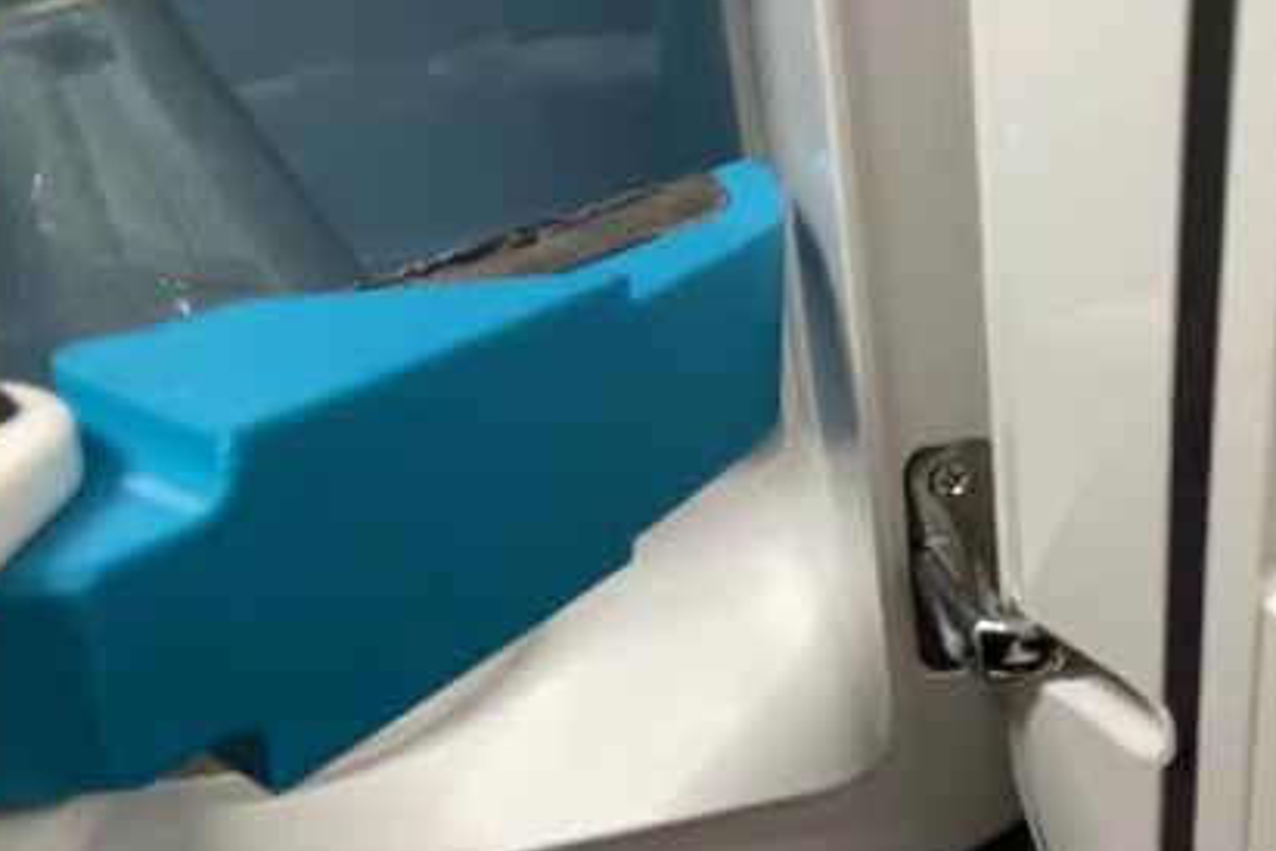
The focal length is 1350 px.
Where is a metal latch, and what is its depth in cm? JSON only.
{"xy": [973, 594], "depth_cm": 16.4}
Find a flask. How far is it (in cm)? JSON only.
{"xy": [60, 63], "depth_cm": 17.3}
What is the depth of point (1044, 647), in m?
0.157
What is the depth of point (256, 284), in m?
0.193
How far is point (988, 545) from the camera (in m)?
0.165
